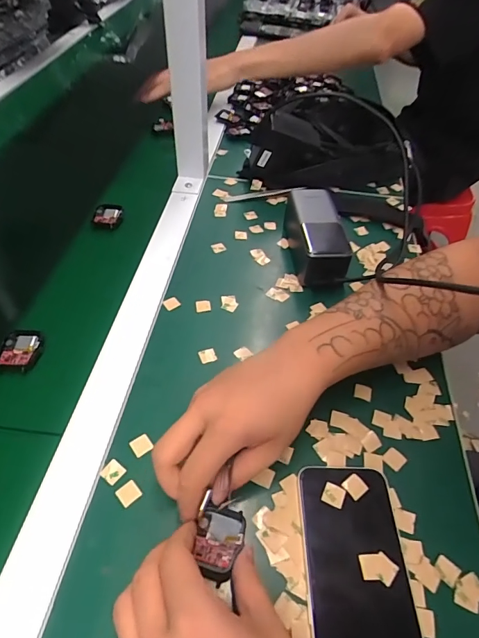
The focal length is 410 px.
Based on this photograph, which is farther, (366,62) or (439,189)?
(439,189)

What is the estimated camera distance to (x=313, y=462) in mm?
341

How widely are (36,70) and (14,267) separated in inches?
19.29

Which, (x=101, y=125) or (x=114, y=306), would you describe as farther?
(x=101, y=125)

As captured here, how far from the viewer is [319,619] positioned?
265 millimetres

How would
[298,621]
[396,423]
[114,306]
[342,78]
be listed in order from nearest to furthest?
[298,621]
[396,423]
[342,78]
[114,306]

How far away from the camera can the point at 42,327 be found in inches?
38.53

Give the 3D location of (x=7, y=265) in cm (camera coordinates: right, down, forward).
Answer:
(-49.4, -11.5, 87.3)

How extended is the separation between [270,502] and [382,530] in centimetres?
8.4

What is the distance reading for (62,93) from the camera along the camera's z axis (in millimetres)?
1063

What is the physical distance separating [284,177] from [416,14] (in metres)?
0.45

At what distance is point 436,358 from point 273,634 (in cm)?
28.6

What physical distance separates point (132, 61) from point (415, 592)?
6.332 ft

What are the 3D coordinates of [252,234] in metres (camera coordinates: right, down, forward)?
(0.017, -0.113, 0.543)

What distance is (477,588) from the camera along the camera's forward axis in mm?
286

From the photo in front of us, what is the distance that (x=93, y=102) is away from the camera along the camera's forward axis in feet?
3.83

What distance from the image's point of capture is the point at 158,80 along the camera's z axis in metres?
0.72

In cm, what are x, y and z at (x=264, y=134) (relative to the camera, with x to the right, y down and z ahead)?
(3.5, -25.3, 56.1)

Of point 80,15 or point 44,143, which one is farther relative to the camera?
point 80,15

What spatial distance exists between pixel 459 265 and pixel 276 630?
0.33m

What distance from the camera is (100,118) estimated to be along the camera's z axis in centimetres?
117.4

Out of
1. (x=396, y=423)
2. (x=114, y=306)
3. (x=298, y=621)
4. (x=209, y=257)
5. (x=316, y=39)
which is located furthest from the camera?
(x=114, y=306)

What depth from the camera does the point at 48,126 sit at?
92.5cm
